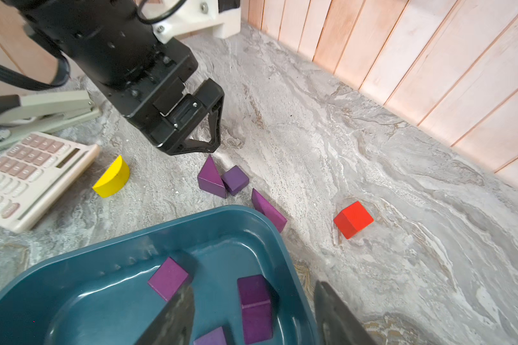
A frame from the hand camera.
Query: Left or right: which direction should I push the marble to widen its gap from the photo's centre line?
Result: Right
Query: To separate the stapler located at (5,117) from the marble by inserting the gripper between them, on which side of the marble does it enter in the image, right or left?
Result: Left
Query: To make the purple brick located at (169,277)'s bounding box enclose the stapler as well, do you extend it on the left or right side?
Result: Left
